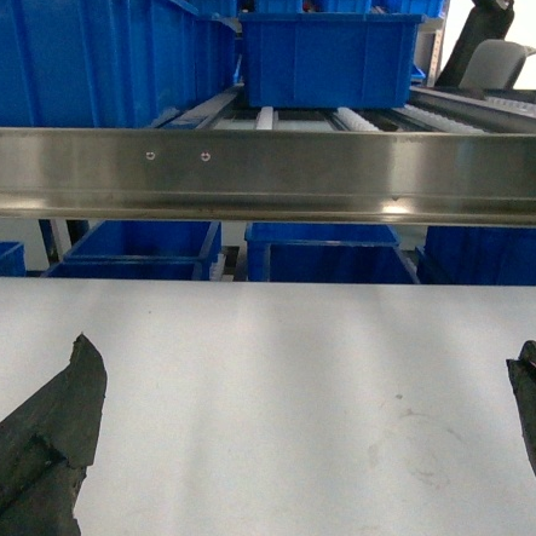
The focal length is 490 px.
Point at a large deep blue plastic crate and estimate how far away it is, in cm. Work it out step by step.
Position in the image: (375, 42)
Edges: (244, 59), (411, 61)
Size in the image = sqrt((411 - 244)^2 + (61 - 59)^2) = 167 px
Actual size: about 31.6 cm
Depth = focal length * actual size / size in the image = 490 * 31.6 / 167 = 92.7 cm
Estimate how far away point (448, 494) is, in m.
0.358
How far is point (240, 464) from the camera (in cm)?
37.9
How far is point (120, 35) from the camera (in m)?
0.491
